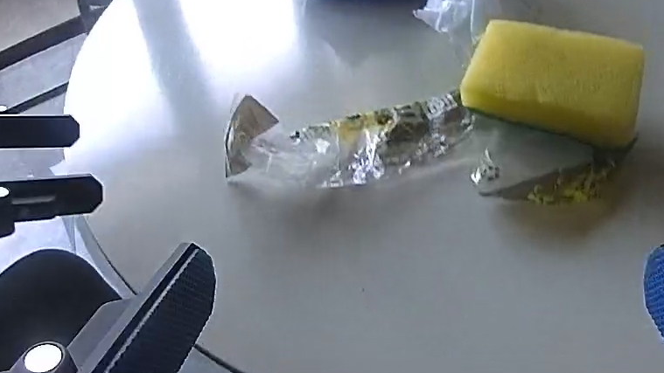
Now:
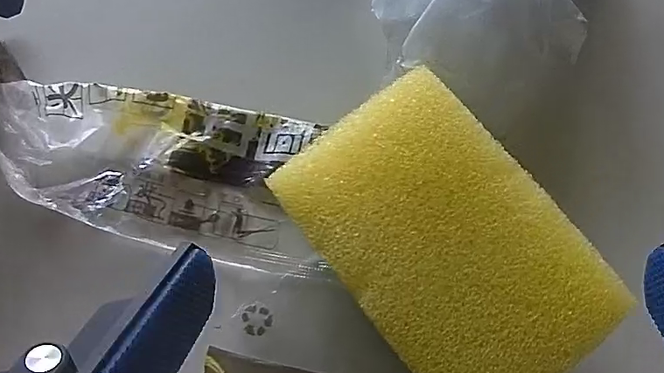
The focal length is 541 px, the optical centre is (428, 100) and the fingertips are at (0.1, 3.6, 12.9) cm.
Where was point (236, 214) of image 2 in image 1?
[439, 142]
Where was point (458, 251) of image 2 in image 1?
[562, 63]
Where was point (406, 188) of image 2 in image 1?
[523, 55]
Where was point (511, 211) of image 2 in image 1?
[571, 41]
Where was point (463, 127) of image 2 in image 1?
[528, 26]
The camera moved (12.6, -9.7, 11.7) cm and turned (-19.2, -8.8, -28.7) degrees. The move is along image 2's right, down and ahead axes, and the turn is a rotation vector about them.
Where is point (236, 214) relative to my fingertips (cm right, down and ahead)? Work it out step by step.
Match in image 1: (439, 142)
Lens distortion: noticeable, but triangulation still works here
Corrected for the turn = (439, 142) rotated by (19.2, 8.8, 28.7) degrees = (545, -14)
Shift in x = 545 − 236 = 309 px
Pixels from centre = 545 − 428 = 117 px
Depth = (focal length × move right − pixels from centre × move ahead) / shift = (541 × 12.6 − 117 × 11.7) / 309 = (6816.6 − 1368.9) / 309 = 5447.7 / 309 = 17.6 cm
Right of the camera ≈ -6.7 cm
Down from the camera ≈ 4.0 cm
Offset = (right, down, depth) − fingertips = (-6.7, 4.0, 17.6) − (0.1, 3.6, 12.9) = (-6.8, 0.4, 4.7) cm
Between the fingers? no
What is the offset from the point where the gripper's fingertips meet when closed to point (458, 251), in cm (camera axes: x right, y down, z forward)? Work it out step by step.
Match in image 1: (562, 63)
Lens distortion: small
Corrected for the turn = (562, 63) rotated by (19.2, 8.8, 28.7) degrees = (712, -27)
Shift in y = -27 − 251 = -278 px
Pixels from centre = -27 − 100 = -127 px
Depth = (focal length × move down − pixels from centre × move ahead) / shift = (541 × (-9.7) − (-127) × 11.7) / (-278) = (-5247.7 − (-1485.9)) / (-278) = -3761.8 / (-278) = 13.5 cm
Right of the camera = (x − centre x) × depth / focal length = (458 − 428) × 13.5 / 541 = 0.7 cm
Down from the camera = (y − centre y) × depth / focal length = (251 − 100) × 13.5 / 541 = 3.8 cm
Offset = (right, down, depth) − fingertips = (0.7, 3.8, 13.5) − (0.1, 3.6, 12.9) = (0.6, 0.2, 0.6) cm
Between the fingers? yes
